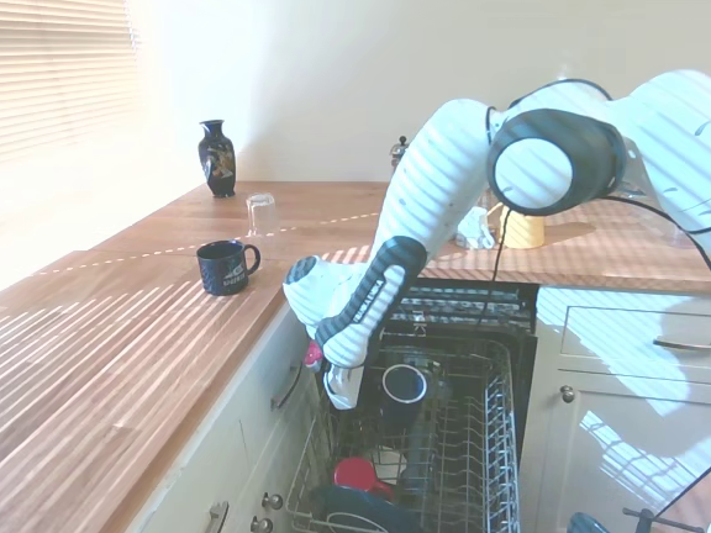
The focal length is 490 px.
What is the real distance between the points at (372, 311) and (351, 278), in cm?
11.2
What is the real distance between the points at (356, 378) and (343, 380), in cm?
5.3
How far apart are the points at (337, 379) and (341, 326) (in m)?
0.169
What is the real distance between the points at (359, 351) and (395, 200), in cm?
23.1
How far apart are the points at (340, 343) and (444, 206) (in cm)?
25.4
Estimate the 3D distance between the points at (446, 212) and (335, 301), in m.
0.236
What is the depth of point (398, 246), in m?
0.642
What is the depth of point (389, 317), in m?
0.698
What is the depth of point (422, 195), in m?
0.629
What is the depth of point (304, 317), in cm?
83.3
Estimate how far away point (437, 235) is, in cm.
64.8
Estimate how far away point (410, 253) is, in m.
0.642
